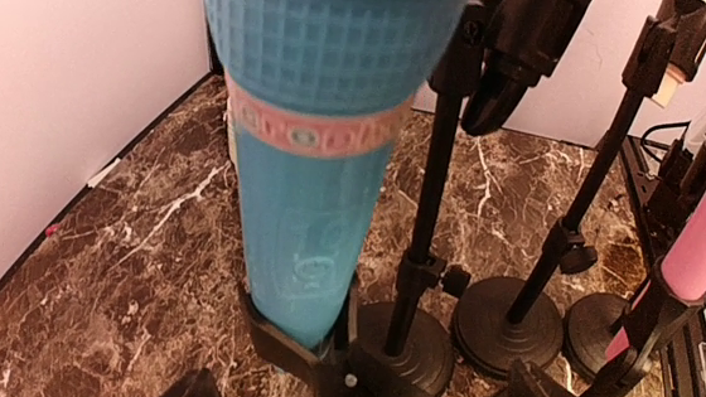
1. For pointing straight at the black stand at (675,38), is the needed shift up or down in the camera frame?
up
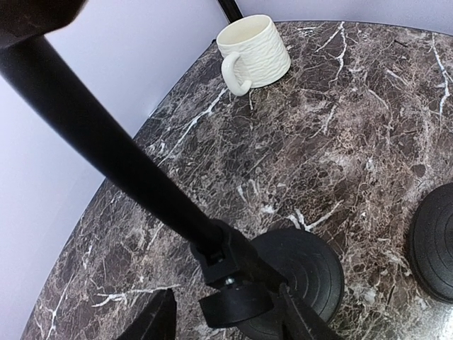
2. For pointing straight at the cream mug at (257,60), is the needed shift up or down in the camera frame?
up
